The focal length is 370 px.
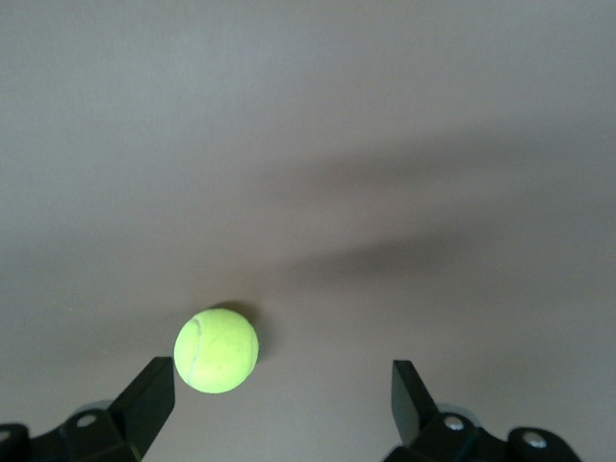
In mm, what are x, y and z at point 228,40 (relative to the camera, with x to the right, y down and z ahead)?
(-61, -143, 275)

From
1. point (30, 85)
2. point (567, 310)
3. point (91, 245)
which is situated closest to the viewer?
point (30, 85)

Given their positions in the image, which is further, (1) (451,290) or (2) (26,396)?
(2) (26,396)

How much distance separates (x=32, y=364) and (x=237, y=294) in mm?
214

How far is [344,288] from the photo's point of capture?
33.5 centimetres

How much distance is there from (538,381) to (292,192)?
307 millimetres

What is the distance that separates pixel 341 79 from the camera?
28.4cm

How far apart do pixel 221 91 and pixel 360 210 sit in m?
0.145

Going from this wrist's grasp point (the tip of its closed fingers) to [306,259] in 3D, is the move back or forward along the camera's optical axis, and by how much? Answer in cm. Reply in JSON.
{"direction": "forward", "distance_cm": 16.2}

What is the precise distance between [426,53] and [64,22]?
0.882 ft

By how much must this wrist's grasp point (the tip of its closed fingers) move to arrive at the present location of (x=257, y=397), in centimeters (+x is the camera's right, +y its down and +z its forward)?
(-4.2, 10.4, 20.4)

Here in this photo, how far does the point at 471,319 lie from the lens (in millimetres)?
345

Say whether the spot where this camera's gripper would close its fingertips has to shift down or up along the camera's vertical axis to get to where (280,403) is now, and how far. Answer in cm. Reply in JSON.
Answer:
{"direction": "down", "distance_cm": 11.1}

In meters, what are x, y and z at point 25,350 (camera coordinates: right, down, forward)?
(-0.269, 0.112, 0.349)

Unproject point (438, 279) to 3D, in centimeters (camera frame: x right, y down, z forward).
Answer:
(11.5, 4.2, 33.4)

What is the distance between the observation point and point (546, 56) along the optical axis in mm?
281

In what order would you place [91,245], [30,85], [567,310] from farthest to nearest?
[567,310]
[91,245]
[30,85]

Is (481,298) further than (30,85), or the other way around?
(481,298)

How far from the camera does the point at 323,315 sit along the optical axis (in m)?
0.342

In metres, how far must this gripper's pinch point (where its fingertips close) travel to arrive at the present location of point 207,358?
0.134

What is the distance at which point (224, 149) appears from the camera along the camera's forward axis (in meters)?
0.298

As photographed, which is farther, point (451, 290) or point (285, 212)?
point (451, 290)

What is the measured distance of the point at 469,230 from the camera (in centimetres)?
32.1

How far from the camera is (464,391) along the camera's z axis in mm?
369

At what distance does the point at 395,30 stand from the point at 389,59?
2.0cm

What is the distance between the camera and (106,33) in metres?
0.272

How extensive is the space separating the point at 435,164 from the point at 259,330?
0.701 feet
